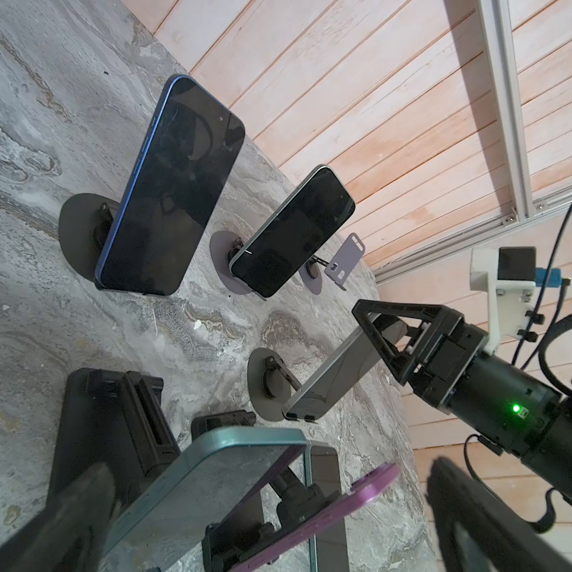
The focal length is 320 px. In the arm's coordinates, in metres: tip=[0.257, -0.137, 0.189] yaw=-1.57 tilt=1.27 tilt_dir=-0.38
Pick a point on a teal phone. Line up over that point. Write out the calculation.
Teal phone: pixel (218, 476)
Going straight down, the gripper lands at: (160, 488)
Error right in the picture ~ 0.023 m
Error up in the picture ~ 0.006 m
Picture right, in the arm's axes = (cos(yaw), sin(yaw)) = (cos(-1.57), sin(-1.57)) = (0.001, -1.000)
Picture up, in the arm's axes = (-sin(yaw), cos(yaw)) = (1.000, 0.001)
Move = error right * picture right + error up * picture up = 0.023 * (0.001, -1.000) + 0.006 * (1.000, 0.001) = (0.006, -0.023) m
Target = tip + move = (0.257, -0.137) + (0.006, -0.023) = (0.263, -0.160) m
Distance to move = sqrt(0.006**2 + (-0.023)**2) = 0.024 m
Lined up before the move (within 0.02 m)? 0.024 >= 0.02, so no
